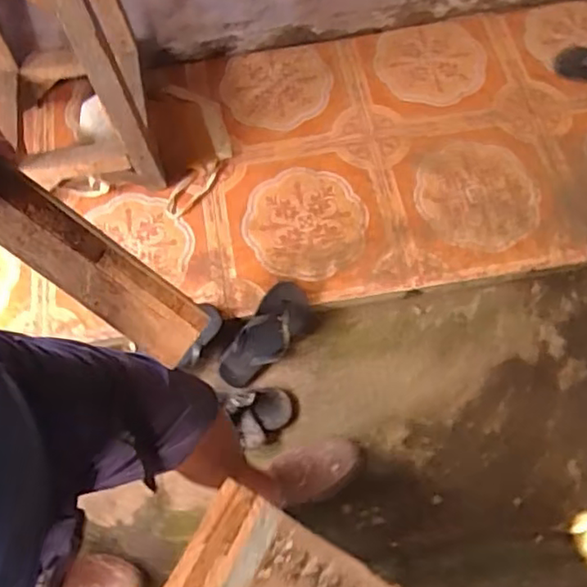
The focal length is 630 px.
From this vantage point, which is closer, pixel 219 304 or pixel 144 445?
pixel 144 445

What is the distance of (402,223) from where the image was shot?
4.689 ft

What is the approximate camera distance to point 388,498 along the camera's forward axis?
1.285m

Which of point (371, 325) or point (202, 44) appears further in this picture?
point (202, 44)

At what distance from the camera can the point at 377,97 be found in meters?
1.545

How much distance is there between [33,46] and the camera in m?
1.342

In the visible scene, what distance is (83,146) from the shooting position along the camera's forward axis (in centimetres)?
135.4

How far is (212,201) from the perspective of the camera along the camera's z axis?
145.2 cm

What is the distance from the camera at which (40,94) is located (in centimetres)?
146.6

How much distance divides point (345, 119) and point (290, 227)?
326mm

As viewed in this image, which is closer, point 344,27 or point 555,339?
point 555,339

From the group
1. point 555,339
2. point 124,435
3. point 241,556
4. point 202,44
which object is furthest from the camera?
point 202,44

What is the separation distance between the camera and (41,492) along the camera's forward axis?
460mm

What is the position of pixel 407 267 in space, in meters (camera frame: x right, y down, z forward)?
(0.247, -0.063, 1.390)

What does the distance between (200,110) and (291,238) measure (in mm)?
381

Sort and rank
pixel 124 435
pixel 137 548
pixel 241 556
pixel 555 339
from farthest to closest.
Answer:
1. pixel 555 339
2. pixel 137 548
3. pixel 124 435
4. pixel 241 556

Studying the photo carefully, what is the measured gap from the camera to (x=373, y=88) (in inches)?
60.92

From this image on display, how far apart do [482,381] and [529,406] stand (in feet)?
0.330

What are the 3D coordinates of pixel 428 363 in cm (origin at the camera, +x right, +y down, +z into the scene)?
(28.5, 14.1, 137.8)

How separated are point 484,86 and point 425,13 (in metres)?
0.249

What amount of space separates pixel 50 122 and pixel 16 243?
0.935m

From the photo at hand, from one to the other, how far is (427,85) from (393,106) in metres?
0.105

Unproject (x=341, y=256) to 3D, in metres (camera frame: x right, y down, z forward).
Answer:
(0.106, -0.087, 1.404)
